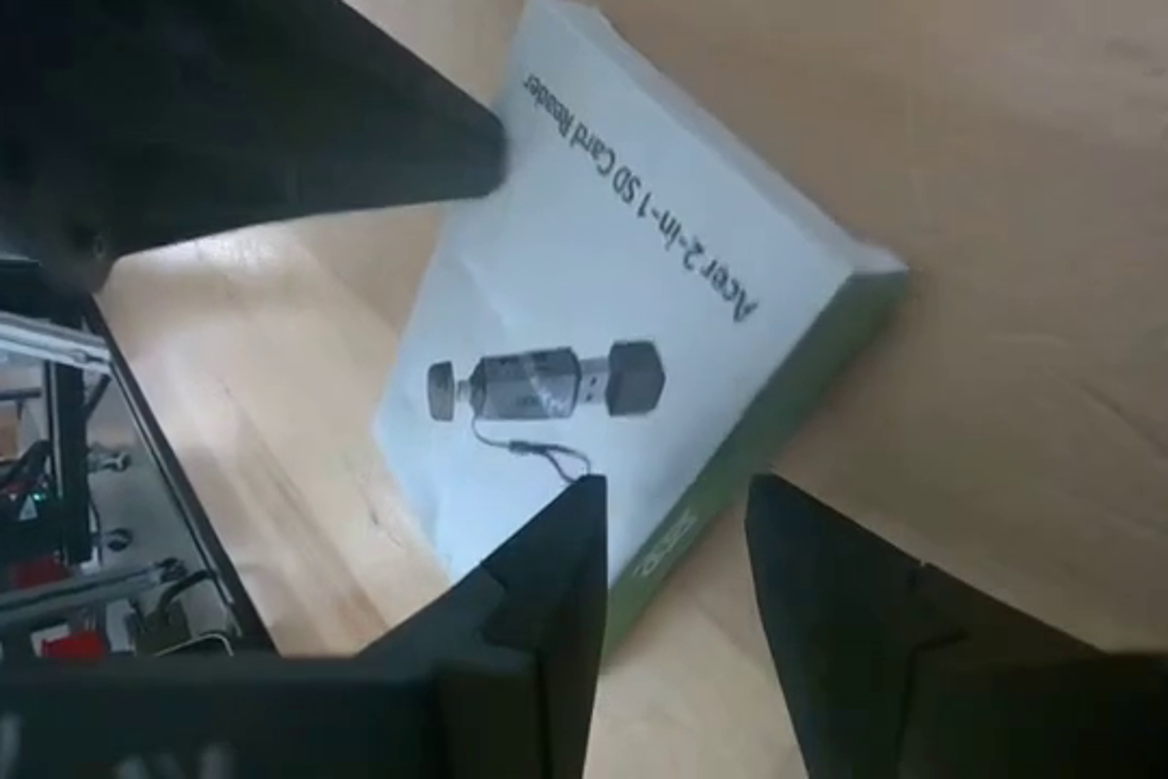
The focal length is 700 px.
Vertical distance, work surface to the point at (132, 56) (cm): 7
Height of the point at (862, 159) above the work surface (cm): 0
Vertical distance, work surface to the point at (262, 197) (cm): 5
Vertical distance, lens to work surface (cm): 10
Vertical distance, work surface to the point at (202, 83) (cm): 6
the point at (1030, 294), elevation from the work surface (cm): 0
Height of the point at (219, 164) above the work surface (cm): 6
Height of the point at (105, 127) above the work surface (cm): 7
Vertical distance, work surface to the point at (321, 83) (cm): 4
